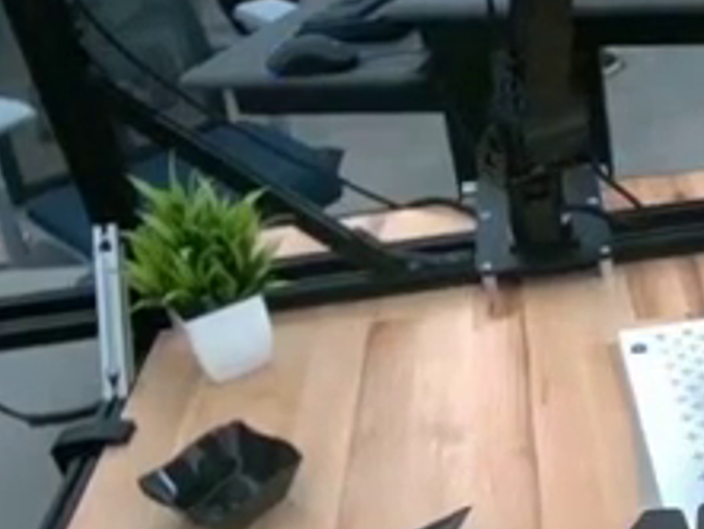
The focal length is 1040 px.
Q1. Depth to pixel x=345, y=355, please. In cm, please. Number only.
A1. 88.3

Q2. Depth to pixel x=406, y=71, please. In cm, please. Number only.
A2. 132.7

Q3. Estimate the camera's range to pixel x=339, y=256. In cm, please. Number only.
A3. 99.9

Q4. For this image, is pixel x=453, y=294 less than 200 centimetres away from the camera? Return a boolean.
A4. true

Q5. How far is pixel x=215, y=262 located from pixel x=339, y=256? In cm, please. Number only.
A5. 18.4

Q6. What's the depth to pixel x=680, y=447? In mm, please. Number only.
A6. 474

